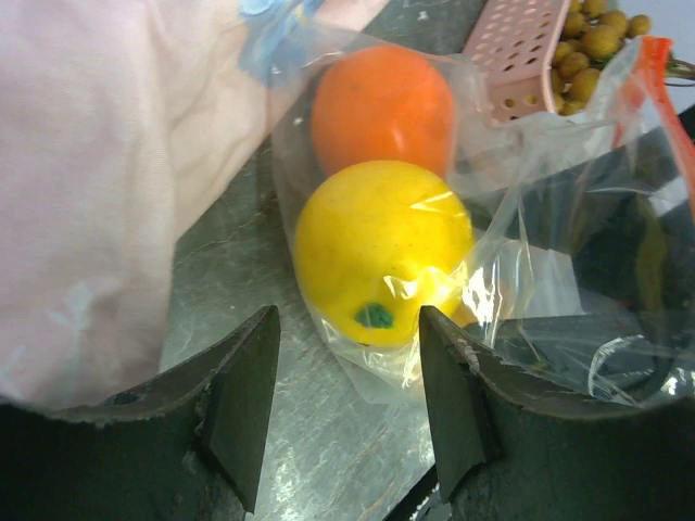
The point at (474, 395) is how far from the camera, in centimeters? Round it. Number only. 8
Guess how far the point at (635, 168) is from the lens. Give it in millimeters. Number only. 185
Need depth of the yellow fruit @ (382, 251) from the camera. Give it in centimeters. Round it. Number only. 15
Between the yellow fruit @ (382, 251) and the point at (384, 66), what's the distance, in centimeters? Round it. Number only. 10
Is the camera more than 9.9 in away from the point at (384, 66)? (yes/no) No
